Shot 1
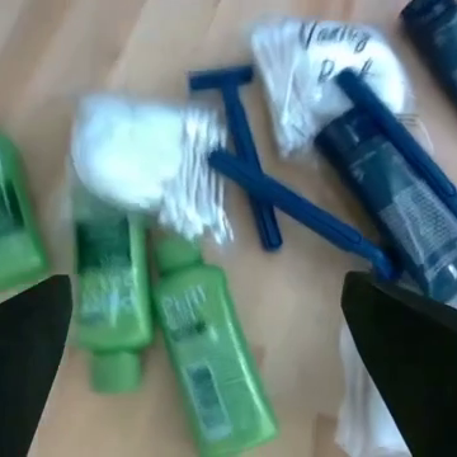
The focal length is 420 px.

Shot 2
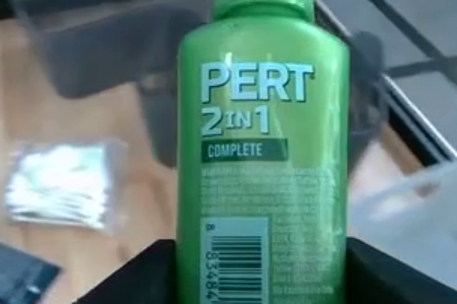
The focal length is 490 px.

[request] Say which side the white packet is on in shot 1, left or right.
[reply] Left.
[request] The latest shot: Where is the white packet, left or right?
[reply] Left.
